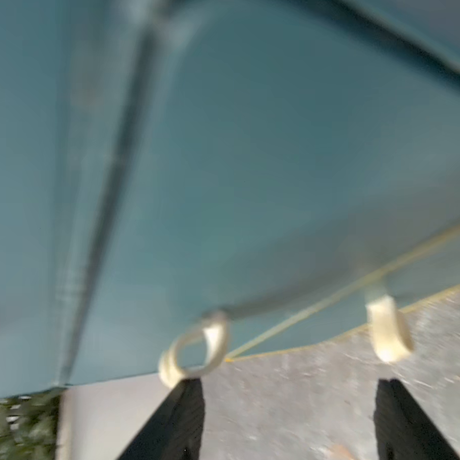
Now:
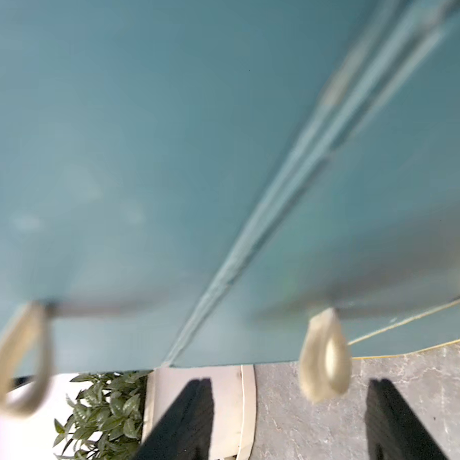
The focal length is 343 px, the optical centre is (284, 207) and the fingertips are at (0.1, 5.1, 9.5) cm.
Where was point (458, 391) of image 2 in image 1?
[366, 374]
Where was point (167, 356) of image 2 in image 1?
[60, 375]
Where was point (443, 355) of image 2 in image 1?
[354, 341]
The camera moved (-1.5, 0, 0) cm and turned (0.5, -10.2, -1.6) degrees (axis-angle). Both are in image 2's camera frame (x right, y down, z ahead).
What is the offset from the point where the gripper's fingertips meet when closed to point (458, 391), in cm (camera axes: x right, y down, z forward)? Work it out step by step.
In image 1: (366, 374)
Lens distortion: small
Without the rotation = (366, 374) rotated by (-0.5, 10.2, 1.6) degrees = (430, 391)
Parallax in x = 430 - 458 = -28 px
Pixels from centre = 430 - 284 = 146 px
Depth = (focal length * move right - pixels from centre * move ahead) / parallax = (343 * (-1.5) - 146 * 0) / (-28) = (-514.5 - 0) / (-28) = -514.5 / (-28) = 18.4 cm
Right of the camera ≈ 9.3 cm
Down from the camera ≈ 9.2 cm
Offset = (right, down, depth) - fingertips = (9.3, 9.2, 18.4) - (0.1, 5.1, 9.5) = (9.2, 4.1, 8.9) cm
Between the fingers? no
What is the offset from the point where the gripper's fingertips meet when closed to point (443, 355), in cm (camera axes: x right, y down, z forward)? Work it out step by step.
In image 1: (354, 341)
Lens distortion: small
Without the rotation = (354, 341) rotated by (-0.5, 10.2, 1.6) degrees = (417, 355)
Parallax in x = 417 - 443 = -26 px
Pixels from centre = 417 - 284 = 133 px
Depth = (focal length * move right - pixels from centre * move ahead) / parallax = (343 * (-1.5) - 133 * 0) / (-26) = (-514.5 - 0) / (-26) = -514.5 / (-26) = 19.8 cm
Right of the camera ≈ 9.2 cm
Down from the camera ≈ 8.0 cm
Offset = (right, down, depth) - fingertips = (9.2, 8.0, 19.8) - (0.1, 5.1, 9.5) = (9.1, 2.9, 10.3) cm
Between the fingers? no
